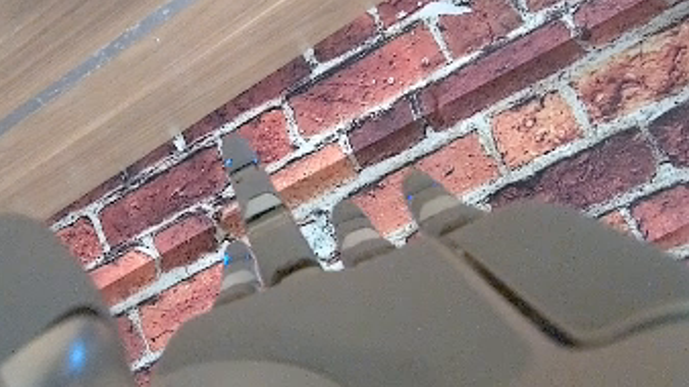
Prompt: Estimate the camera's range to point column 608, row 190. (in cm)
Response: 56.5 cm

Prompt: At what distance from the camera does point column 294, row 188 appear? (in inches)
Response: 21.7 in

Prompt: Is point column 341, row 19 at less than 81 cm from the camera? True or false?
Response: true

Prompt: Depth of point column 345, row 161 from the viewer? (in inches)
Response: 21.9 in

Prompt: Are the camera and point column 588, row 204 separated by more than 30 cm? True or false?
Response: true

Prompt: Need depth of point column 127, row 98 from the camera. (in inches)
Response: 14.6 in

